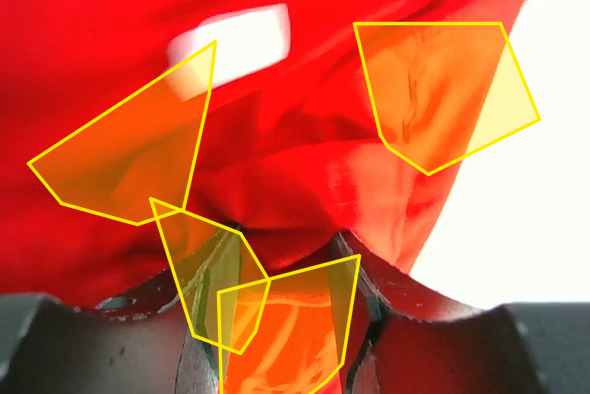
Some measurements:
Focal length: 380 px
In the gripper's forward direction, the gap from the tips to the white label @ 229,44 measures 0.04 metres.
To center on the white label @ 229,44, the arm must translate left.
